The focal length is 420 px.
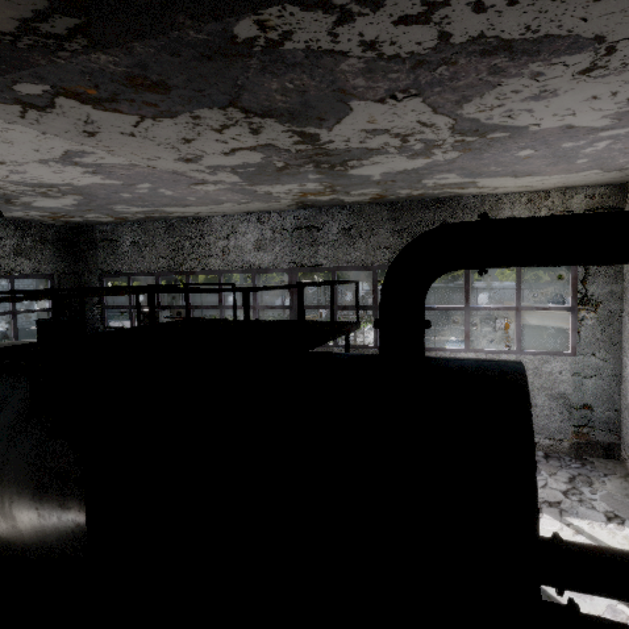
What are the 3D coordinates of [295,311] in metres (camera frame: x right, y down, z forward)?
(-0.54, -0.13, 13.43)

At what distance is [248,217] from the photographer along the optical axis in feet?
45.1

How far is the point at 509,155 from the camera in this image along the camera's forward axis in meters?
7.25

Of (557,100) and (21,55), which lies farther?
(557,100)

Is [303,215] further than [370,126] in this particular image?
Yes

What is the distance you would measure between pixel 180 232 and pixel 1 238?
5518 millimetres

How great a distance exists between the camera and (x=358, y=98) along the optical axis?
4.85 metres

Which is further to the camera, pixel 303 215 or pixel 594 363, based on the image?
pixel 303 215

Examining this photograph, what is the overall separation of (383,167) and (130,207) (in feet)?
25.8

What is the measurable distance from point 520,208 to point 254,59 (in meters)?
8.87

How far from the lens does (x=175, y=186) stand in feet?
31.5

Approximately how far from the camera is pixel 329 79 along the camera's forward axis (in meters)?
4.39

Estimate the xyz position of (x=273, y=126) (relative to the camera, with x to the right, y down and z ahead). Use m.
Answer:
(-0.55, -2.61, 5.82)

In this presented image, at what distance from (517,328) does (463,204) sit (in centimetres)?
364

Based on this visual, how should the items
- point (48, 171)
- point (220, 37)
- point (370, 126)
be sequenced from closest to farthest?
point (220, 37) < point (370, 126) < point (48, 171)

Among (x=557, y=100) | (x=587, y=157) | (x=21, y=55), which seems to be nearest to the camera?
(x=21, y=55)

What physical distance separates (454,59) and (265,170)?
4875mm

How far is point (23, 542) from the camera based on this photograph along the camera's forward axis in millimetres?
5795

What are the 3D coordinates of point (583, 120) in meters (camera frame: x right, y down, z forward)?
(3.76, -2.71, 5.51)

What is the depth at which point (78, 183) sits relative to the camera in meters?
9.29

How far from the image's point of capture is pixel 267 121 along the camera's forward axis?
5628 mm

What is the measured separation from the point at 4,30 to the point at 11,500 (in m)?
5.33

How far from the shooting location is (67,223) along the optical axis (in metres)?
15.6
